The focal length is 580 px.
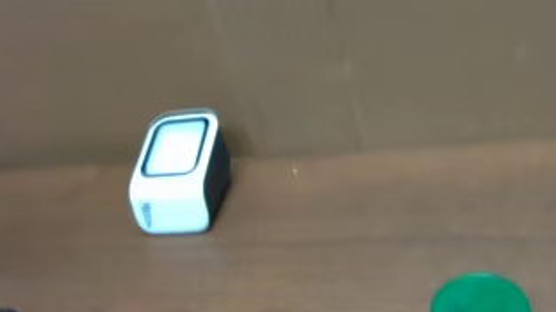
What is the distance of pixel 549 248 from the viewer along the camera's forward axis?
0.502 metres

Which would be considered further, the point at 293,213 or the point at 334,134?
the point at 334,134

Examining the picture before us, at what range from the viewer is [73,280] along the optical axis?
0.646 meters

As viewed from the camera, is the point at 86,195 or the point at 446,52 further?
the point at 86,195

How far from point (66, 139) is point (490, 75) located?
0.592 meters

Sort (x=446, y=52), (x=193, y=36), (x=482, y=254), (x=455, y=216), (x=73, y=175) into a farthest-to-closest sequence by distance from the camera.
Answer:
(x=73, y=175) → (x=193, y=36) → (x=446, y=52) → (x=455, y=216) → (x=482, y=254)

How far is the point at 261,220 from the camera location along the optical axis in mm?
650

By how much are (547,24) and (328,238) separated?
1.031 feet

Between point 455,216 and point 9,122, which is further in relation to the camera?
point 9,122

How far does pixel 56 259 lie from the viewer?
2.252ft

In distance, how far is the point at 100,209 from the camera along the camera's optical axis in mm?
755

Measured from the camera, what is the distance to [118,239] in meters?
0.689

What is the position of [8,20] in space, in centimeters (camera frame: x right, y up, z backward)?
(-34.3, 17.4, -76.8)

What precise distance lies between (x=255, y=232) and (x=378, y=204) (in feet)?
0.446

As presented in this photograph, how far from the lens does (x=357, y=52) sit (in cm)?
64.5

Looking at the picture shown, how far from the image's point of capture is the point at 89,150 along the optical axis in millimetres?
858

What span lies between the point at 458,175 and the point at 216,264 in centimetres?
27.6

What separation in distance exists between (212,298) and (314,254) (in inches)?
4.18

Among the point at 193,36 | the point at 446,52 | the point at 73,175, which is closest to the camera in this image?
the point at 446,52

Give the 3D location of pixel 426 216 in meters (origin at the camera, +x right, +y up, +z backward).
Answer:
(0.152, -0.062, -0.580)

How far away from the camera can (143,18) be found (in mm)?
702

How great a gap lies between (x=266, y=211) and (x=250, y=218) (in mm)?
20

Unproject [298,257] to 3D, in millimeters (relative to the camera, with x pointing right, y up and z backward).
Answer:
(22, -101, -583)
